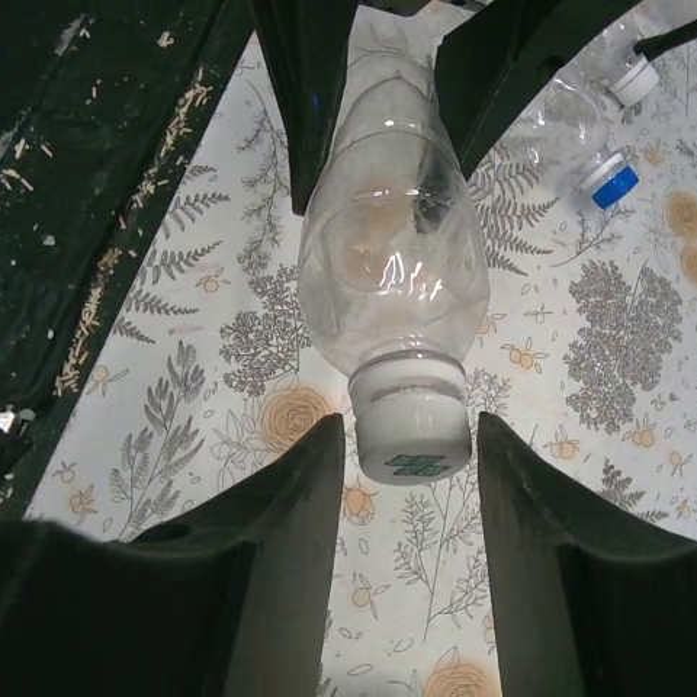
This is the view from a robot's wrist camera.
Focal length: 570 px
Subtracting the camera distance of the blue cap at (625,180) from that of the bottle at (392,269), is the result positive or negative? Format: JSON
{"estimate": "negative"}
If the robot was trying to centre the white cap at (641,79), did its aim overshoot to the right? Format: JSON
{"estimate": "no"}
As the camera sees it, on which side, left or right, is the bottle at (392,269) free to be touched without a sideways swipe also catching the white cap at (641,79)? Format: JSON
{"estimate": "left"}
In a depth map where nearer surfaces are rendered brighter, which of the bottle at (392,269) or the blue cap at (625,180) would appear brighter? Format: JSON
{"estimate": "the bottle"}
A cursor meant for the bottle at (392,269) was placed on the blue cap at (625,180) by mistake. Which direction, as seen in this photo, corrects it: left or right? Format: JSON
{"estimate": "left"}
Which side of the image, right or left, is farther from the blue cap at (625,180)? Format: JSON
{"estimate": "left"}
